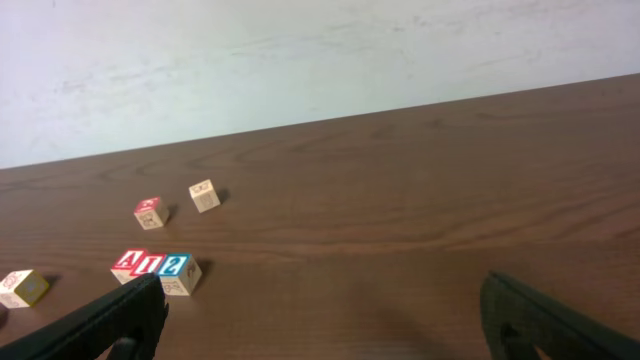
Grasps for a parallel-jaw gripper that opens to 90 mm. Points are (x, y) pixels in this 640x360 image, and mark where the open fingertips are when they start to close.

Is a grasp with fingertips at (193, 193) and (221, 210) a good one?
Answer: Yes

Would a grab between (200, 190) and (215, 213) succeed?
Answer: Yes

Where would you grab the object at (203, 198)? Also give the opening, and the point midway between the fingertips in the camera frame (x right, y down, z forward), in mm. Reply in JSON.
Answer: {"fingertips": [[189, 209], [224, 193]], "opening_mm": 51, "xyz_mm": [-154, 32, 456]}

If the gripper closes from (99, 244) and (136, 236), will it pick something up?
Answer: No

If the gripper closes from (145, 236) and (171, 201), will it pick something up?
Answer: Yes

